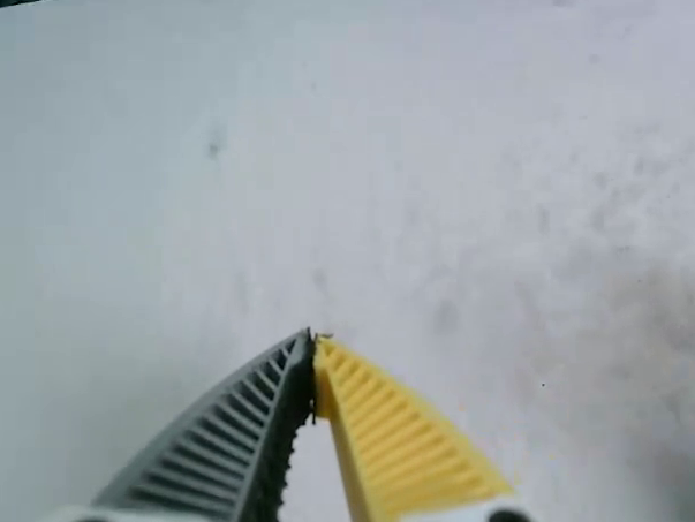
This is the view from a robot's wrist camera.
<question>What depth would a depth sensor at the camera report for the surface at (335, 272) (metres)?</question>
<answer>approx. 0.262 meters</answer>
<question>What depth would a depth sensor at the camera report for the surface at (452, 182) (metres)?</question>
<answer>approx. 0.278 meters</answer>
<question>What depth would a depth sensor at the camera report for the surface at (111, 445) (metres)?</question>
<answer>approx. 0.236 meters</answer>
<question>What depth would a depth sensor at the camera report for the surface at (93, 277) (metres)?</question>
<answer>approx. 0.278 meters</answer>
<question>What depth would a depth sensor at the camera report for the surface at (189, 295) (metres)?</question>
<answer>approx. 0.266 meters</answer>
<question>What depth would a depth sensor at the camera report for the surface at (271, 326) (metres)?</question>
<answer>approx. 0.253 meters</answer>
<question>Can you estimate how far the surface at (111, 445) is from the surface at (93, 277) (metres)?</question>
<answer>approx. 0.090 meters</answer>
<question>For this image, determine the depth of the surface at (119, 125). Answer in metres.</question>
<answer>approx. 0.326 meters</answer>
